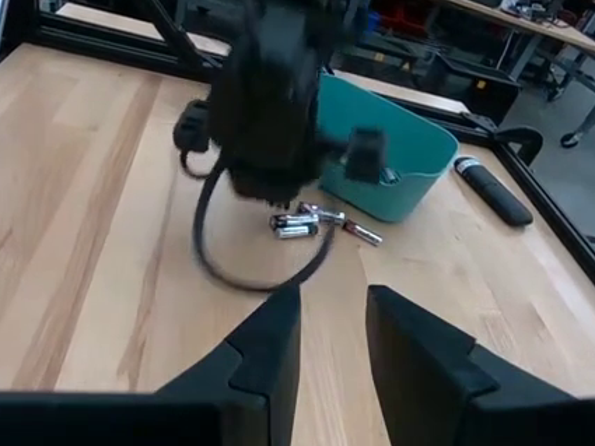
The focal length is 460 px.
Question: What is the depth value of the spot at pixel (536, 69)?
Answer: Depth: 12.8 feet.

Question: What is the depth value of the spot at pixel (108, 325)?
Answer: Depth: 1.0 feet.

Question: What is the depth value of the spot at pixel (552, 59)?
Answer: Depth: 12.0 feet.

